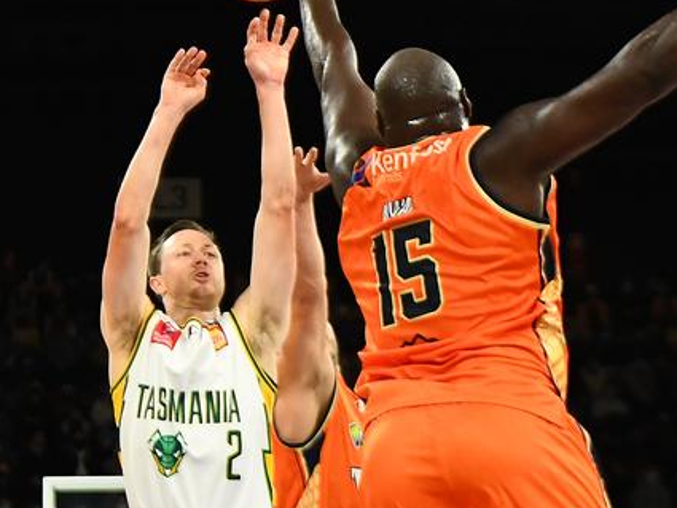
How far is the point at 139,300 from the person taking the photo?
5564 mm

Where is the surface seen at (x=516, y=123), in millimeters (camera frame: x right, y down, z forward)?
(463, -339, 4262)

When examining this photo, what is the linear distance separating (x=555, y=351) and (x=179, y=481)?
1.49 m

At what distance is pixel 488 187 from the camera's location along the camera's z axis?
170 inches

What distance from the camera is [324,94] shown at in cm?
523

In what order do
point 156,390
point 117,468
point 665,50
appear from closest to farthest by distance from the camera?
point 665,50
point 156,390
point 117,468

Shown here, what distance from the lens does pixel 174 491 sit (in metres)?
5.36

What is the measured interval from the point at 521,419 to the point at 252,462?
4.95ft

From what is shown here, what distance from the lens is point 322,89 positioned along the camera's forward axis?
5.18 metres

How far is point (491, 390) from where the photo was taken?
4.22m

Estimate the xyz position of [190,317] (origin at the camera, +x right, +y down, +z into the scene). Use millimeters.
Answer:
(-514, 221, 5680)

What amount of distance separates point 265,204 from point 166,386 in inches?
27.3

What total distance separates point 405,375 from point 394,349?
0.09m

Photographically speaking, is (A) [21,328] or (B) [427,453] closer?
(B) [427,453]

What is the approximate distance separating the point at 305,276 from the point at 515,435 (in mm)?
2010

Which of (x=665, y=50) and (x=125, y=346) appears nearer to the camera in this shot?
(x=665, y=50)

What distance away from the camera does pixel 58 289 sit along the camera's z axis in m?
20.8

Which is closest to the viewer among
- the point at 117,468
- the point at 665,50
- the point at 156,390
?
the point at 665,50

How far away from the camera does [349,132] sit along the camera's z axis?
196 inches

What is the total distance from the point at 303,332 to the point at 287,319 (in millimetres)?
415

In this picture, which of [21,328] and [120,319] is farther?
[21,328]

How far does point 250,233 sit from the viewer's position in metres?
21.6

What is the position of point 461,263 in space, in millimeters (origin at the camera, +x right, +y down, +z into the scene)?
(326, 25, 4366)
